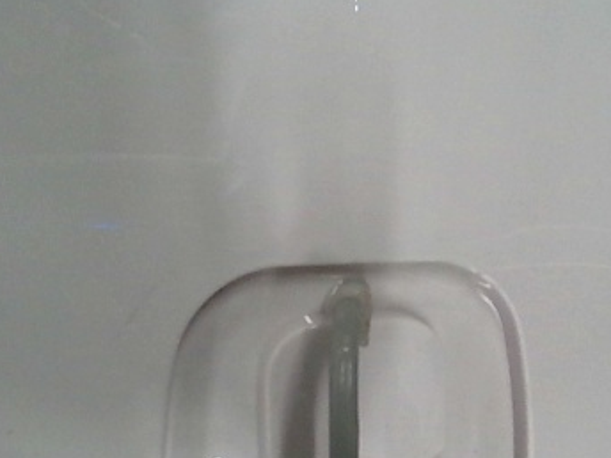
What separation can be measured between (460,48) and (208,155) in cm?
6.7

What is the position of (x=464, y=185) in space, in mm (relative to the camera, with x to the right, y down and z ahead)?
(41, -11, 174)

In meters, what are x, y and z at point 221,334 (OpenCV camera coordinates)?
(-0.020, 0.026, 0.168)

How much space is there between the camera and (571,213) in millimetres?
180

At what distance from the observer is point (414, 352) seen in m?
0.175

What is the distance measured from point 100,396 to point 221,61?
82mm

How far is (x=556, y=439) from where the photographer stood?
0.602 ft

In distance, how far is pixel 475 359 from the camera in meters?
0.178

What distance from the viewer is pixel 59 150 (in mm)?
159

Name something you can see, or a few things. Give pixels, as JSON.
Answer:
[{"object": "clear handle", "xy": [345, 370]}]

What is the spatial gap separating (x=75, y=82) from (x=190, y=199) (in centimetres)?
3.4

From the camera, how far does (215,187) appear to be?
0.165 m

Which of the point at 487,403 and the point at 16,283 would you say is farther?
the point at 487,403

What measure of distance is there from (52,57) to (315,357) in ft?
0.293

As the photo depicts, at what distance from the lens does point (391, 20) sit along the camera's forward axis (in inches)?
6.65

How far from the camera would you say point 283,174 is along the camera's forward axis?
167 mm

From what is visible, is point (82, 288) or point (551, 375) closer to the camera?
point (82, 288)
